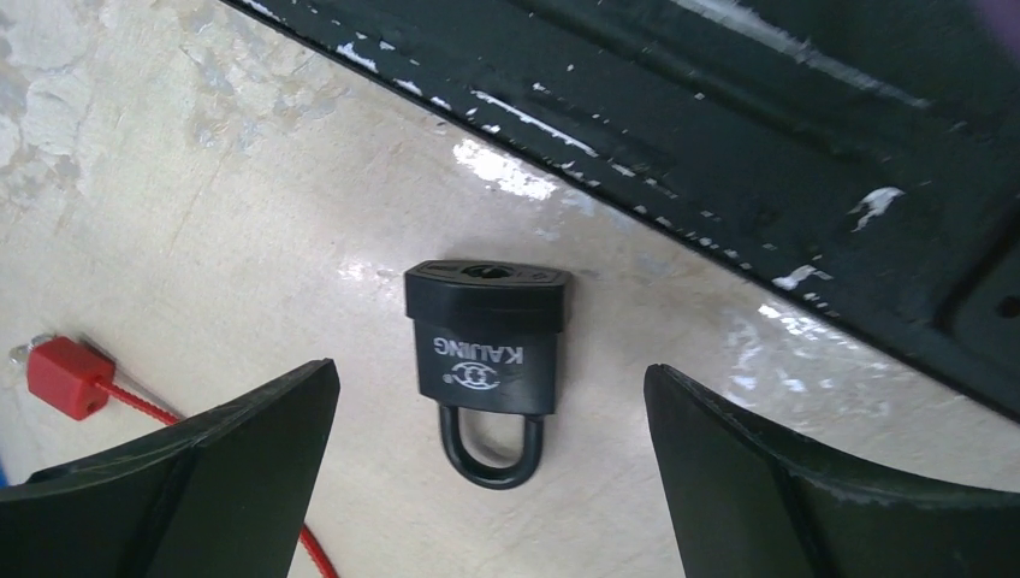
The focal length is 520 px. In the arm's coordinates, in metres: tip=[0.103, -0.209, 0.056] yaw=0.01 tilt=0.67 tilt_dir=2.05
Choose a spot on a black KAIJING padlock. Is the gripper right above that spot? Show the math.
Black KAIJING padlock: pixel (486, 307)
Where the gripper would land: (516, 351)
Error right in the image ~ -0.009 m
Error up in the image ~ 0.015 m
Image right, in the arm's axes = (cos(yaw), sin(yaw)) = (cos(0.01), sin(0.01)) = (1.000, 0.010)
Image up, in the arm's axes = (-sin(yaw), cos(yaw)) = (-0.010, 1.000)
Move = error right * image right + error up * image up = -0.009 * (1.000, 0.010) + 0.015 * (-0.010, 1.000) = (-0.009, 0.015) m
New position = tip + move = (0.103, -0.209) + (-0.009, 0.015) = (0.094, -0.194) m
Distance to move = sqrt((-0.009)**2 + 0.015**2) = 0.017 m
Lined up (within 0.02 m)? 0.017 < 0.02, so yes
